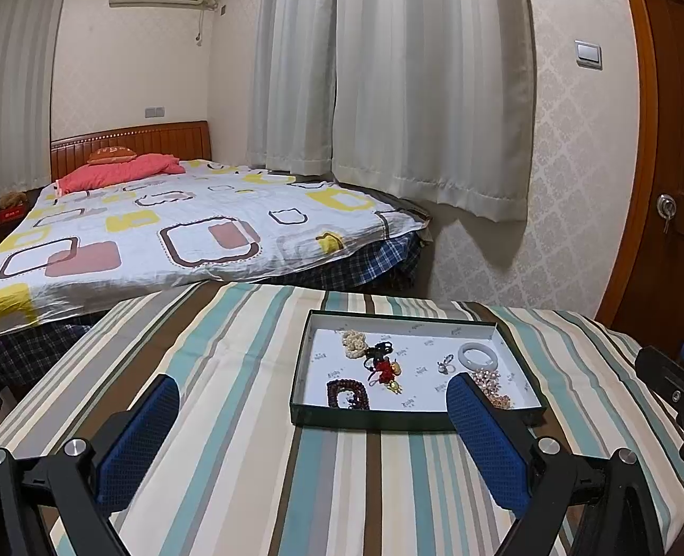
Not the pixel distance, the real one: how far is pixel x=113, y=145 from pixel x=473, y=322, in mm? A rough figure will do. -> 2638
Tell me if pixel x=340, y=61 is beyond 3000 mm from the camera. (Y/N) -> N
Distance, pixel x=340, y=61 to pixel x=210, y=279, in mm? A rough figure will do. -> 1048
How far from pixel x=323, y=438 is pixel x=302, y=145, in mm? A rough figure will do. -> 1352
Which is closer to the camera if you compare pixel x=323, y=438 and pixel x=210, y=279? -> pixel x=323, y=438
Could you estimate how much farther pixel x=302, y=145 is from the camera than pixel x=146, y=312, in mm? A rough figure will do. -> 894
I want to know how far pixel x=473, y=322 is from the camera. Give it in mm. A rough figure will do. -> 523
